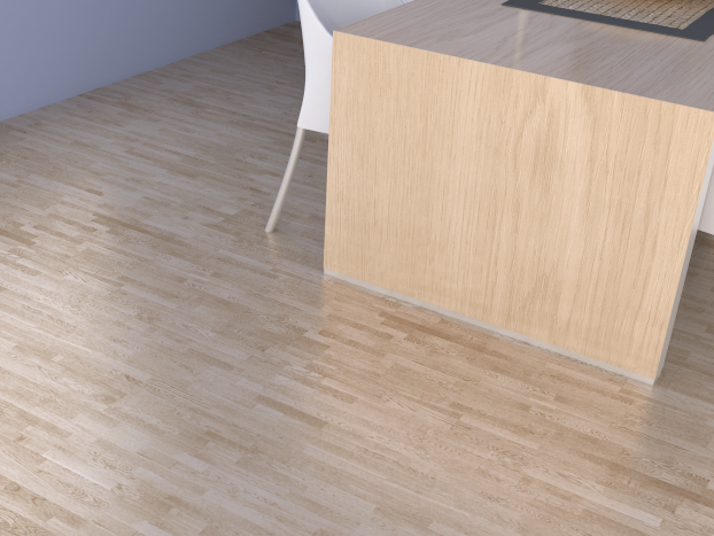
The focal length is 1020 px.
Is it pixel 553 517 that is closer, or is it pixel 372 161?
pixel 553 517

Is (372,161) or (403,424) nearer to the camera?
(403,424)

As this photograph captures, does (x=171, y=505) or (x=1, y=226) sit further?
(x=1, y=226)

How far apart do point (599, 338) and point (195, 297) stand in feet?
3.64

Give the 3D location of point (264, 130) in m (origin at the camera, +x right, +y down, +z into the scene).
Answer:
(-0.37, -0.54, 4.07)

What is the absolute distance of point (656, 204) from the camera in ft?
7.90

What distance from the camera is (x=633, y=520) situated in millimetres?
2127

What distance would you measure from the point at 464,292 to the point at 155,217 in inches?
43.6

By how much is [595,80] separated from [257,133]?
1874 mm

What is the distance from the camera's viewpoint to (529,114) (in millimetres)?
2492

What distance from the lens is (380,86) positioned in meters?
2.69

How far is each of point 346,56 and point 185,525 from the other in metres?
1.31

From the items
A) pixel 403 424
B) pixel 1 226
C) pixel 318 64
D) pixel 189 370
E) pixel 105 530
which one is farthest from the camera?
pixel 1 226

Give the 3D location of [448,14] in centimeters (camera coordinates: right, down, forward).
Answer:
(26, -71, 291)

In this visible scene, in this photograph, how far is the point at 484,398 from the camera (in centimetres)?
249

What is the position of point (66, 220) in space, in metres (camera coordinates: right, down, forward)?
(-0.93, -0.15, 3.25)

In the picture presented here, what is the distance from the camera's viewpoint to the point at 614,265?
8.27ft

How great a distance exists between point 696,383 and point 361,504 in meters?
1.00

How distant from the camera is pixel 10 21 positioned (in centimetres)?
392

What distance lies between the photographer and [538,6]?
3029 mm

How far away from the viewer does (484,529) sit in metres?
2.07

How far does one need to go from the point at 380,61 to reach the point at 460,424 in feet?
3.13

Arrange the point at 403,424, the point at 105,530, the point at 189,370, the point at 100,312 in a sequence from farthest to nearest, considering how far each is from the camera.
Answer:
1. the point at 100,312
2. the point at 189,370
3. the point at 403,424
4. the point at 105,530
